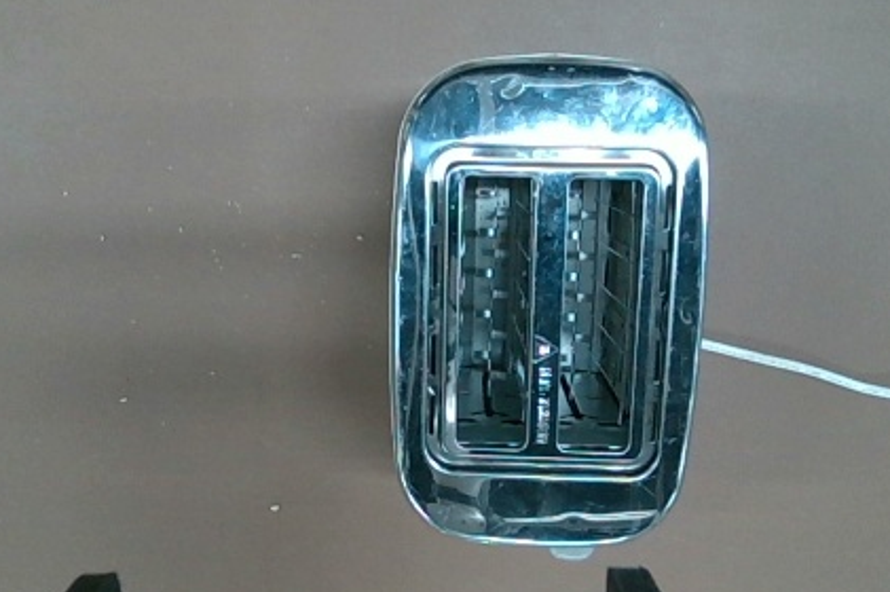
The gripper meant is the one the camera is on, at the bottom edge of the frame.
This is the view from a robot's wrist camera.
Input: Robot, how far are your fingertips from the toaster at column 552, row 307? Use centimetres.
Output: 25.9
